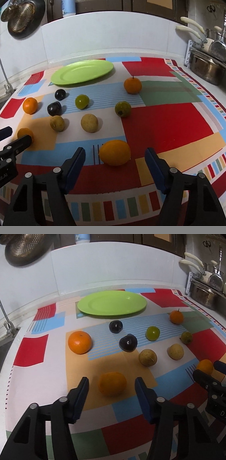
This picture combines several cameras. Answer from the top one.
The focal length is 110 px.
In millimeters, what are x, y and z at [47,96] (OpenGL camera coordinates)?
(-183, 47, -255)

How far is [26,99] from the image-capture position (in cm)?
19.4

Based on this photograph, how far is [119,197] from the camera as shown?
0.09m

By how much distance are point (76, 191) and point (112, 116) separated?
5.31 inches

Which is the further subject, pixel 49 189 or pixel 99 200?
pixel 99 200

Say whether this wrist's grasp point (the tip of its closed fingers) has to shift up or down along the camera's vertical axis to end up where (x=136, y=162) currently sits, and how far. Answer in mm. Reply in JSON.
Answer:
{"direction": "down", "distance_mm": 20}

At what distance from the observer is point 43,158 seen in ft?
0.42

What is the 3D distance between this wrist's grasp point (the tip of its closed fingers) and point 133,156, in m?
0.03

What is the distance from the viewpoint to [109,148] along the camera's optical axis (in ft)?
0.38

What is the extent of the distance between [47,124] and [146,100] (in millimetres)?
210

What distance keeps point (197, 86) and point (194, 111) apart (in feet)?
0.57

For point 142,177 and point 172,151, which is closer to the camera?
point 142,177

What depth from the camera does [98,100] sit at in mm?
225

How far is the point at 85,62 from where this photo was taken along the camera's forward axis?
1.314ft

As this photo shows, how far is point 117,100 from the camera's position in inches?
8.79

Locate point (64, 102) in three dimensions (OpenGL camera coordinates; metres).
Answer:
(-0.111, 0.024, -0.227)

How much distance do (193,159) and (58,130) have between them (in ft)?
0.72

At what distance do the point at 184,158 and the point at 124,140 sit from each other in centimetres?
9.7

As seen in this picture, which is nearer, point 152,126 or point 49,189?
point 49,189

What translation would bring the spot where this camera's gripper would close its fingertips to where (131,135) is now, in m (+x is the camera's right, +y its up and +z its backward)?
(0.025, 0.011, -0.032)

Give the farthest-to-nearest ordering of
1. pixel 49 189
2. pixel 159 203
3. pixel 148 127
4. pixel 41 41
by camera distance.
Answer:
1. pixel 41 41
2. pixel 148 127
3. pixel 159 203
4. pixel 49 189

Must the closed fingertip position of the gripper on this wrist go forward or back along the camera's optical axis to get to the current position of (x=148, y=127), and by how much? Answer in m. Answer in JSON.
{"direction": "forward", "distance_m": 0.041}

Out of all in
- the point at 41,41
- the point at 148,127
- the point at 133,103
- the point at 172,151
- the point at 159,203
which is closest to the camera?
the point at 159,203

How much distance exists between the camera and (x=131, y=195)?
0.09 metres

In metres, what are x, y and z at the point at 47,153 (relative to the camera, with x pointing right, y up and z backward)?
(-0.103, -0.061, -0.135)

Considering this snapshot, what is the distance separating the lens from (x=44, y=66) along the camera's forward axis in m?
0.40

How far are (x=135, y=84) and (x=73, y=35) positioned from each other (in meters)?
0.37
